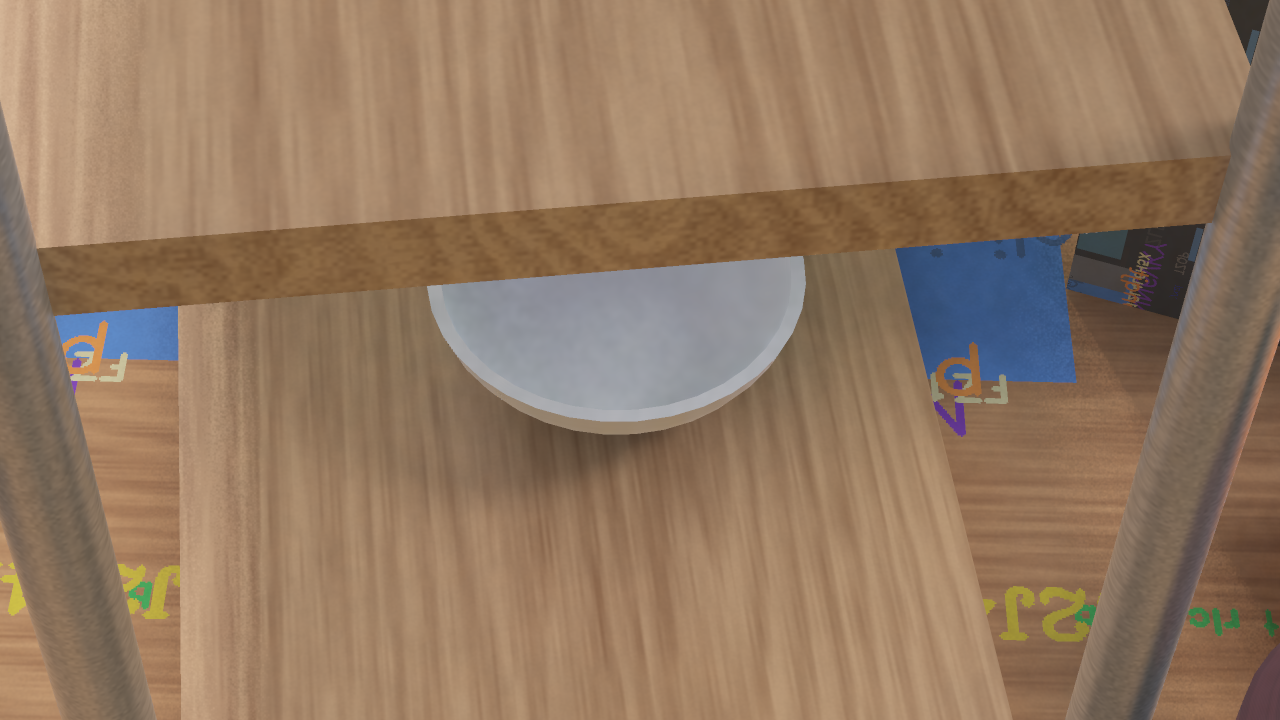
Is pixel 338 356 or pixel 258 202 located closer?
pixel 258 202

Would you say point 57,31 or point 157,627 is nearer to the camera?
point 57,31

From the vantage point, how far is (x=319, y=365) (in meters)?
0.54

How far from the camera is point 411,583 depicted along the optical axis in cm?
50.8

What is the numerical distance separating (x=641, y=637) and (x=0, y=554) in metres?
0.14

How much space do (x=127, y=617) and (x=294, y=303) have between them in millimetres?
201

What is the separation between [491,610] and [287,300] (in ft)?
0.31

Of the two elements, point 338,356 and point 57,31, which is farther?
point 338,356

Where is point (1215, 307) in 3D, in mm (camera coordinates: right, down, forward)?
(76, -7, 330)

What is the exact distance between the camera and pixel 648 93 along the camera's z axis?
12.56 inches

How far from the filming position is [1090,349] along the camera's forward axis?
56.7 cm

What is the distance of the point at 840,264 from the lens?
56.5cm

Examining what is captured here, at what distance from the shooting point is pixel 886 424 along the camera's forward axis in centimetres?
53.6

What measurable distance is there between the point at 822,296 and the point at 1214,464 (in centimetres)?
21.1

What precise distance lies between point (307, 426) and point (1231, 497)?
0.654ft

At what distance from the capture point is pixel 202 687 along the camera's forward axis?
49.2 cm

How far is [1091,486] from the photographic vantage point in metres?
0.54

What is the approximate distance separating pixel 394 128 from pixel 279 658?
8.13 inches

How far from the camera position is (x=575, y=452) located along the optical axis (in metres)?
0.53

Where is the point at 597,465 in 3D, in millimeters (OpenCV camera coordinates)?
(-9, 22, 528)

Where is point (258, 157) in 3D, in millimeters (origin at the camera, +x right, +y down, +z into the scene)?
(-47, -25, 311)
